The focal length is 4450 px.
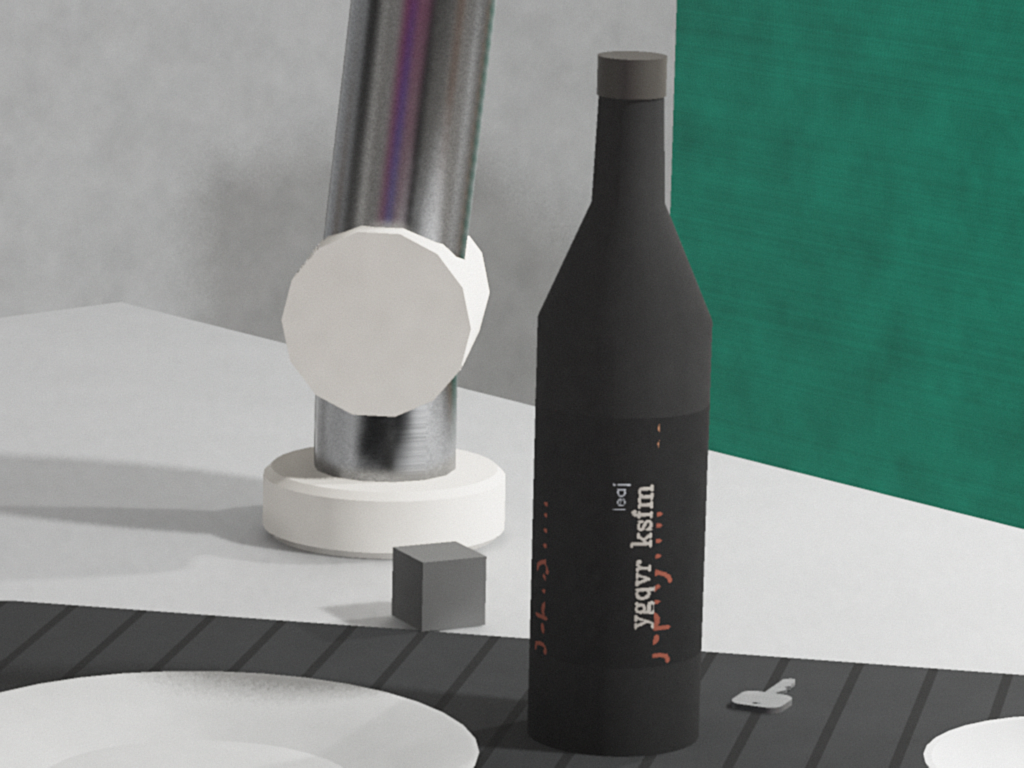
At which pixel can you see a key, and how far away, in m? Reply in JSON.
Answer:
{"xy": [765, 699], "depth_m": 2.013}

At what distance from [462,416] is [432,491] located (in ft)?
1.15

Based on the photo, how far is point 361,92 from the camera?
2.25 metres

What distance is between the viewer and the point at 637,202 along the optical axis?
190.2 centimetres

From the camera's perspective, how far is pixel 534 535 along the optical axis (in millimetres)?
1938

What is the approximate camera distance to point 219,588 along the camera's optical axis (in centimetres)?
220.3

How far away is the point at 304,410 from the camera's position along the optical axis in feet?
8.61

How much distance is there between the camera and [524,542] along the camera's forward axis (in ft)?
7.59

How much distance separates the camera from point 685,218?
4.26 meters

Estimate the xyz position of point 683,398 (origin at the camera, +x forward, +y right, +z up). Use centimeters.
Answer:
(190.6, 7.4, -0.6)

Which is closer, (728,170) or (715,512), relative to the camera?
(715,512)

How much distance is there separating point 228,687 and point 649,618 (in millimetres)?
191

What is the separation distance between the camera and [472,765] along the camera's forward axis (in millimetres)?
1836

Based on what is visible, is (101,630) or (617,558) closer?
(617,558)

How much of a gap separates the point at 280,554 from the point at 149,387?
424 millimetres

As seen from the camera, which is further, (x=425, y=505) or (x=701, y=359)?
(x=425, y=505)

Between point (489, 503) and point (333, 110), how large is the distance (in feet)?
11.42

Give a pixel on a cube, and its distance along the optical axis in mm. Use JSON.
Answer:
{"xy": [439, 585], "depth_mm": 2128}

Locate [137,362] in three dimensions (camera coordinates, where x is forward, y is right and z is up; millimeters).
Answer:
(2751, -232, 13)
